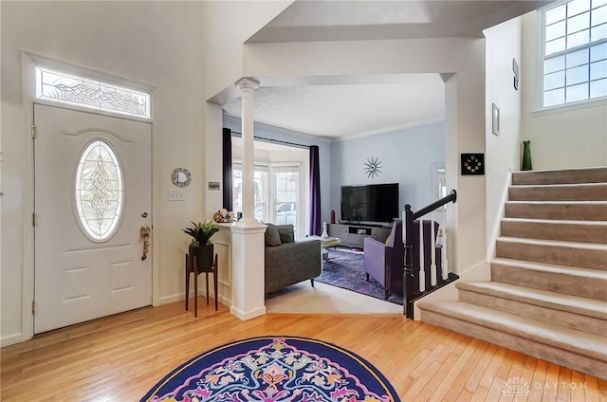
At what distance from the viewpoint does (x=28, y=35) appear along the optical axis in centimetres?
230

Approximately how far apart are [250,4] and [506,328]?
12.0 feet

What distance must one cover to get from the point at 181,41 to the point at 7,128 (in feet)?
6.45

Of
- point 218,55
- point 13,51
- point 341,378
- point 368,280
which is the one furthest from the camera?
point 368,280

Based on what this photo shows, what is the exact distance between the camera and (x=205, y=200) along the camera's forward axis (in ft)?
11.0

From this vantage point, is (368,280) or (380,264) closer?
(380,264)

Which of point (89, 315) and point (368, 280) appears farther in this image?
point (368, 280)

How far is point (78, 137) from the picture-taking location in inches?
100

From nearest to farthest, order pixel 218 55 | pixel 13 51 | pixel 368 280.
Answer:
pixel 13 51
pixel 218 55
pixel 368 280

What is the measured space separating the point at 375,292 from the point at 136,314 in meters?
2.76

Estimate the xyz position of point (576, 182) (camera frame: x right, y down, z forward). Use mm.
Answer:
(3300, -224, 3174)

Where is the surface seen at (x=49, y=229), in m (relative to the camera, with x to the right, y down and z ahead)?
(-2.32, 0.26, 2.40)

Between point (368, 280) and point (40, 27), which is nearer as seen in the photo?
point (40, 27)

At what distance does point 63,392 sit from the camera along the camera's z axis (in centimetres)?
164

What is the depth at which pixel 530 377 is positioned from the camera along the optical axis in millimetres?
1724

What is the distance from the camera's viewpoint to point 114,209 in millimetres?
2764

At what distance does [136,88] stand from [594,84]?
20.3ft

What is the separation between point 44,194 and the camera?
237 cm

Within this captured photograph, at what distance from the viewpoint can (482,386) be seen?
5.43 feet

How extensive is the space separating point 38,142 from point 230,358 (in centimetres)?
252

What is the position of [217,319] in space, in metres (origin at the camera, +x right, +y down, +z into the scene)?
(-0.87, 1.20, 2.65)

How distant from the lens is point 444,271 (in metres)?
2.62

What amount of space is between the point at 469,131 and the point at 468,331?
6.15ft
